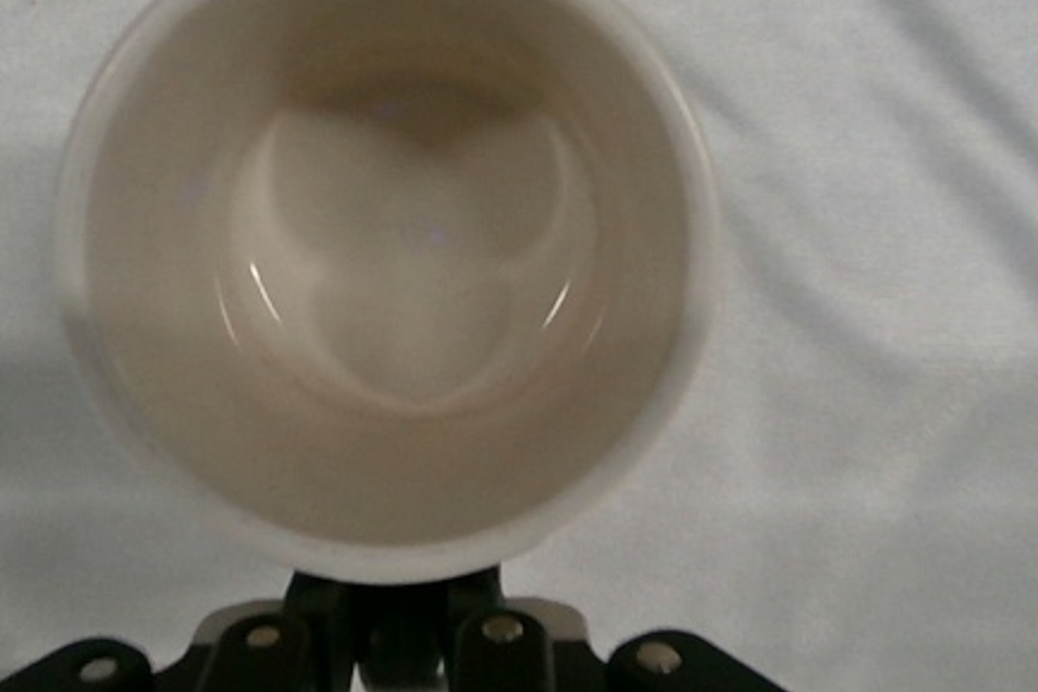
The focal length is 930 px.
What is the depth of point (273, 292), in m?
0.202
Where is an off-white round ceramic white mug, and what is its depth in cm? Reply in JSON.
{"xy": [390, 184], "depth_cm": 20.6}
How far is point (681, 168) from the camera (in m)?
0.152
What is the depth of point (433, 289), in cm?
20.7
